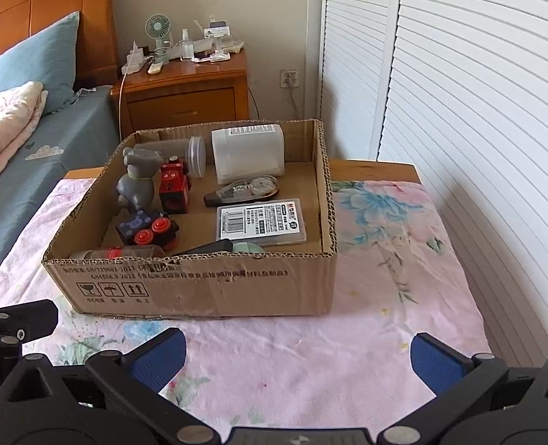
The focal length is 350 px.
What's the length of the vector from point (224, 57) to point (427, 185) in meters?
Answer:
Approx. 0.905 m.
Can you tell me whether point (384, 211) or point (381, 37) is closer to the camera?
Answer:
Point (384, 211).
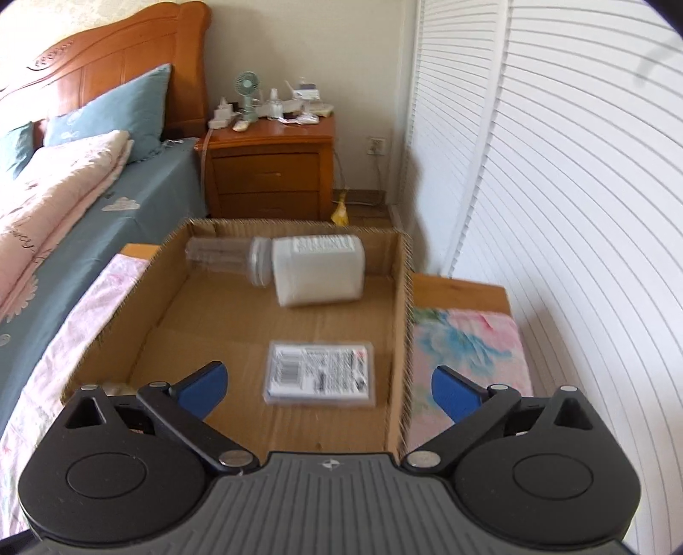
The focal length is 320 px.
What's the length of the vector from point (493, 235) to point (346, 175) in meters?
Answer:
Approx. 1.028 m.
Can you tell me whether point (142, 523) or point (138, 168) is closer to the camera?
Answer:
Point (142, 523).
